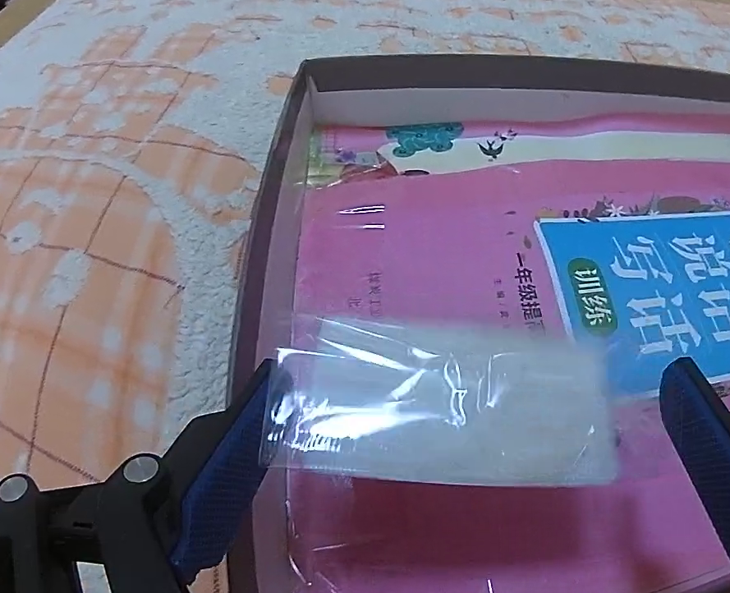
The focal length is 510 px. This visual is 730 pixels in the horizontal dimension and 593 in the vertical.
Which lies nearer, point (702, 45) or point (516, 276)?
point (516, 276)

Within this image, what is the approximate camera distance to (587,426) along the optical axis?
0.329 ft

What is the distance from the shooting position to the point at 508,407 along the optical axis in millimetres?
105

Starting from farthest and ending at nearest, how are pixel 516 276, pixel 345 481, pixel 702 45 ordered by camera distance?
pixel 702 45, pixel 516 276, pixel 345 481

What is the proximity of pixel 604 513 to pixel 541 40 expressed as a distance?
0.293 metres

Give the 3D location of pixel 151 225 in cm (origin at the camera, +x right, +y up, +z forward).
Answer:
(-9.2, 2.7, 20.2)

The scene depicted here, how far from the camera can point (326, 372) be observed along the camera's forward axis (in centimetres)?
11.3

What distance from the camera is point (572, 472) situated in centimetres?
9.6

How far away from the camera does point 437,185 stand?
20.9cm

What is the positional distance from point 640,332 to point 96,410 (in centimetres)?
18.9

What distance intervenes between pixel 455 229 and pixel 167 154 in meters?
0.146

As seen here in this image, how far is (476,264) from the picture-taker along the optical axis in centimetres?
18.1

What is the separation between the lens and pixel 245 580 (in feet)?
0.316

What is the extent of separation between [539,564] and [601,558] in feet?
0.059

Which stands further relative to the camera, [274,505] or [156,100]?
[156,100]

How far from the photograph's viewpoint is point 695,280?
166 millimetres

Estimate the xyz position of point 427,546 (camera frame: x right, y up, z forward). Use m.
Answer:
(0.014, -0.068, 0.124)

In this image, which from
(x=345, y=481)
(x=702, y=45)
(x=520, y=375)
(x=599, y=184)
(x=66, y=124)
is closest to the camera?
(x=520, y=375)

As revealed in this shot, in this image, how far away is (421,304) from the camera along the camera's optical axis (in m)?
0.174

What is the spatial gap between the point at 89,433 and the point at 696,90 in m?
0.317

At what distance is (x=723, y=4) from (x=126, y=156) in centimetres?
58.6

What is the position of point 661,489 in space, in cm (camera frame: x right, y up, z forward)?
(8.5, -6.1, 12.5)

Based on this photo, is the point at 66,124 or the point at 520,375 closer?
the point at 520,375
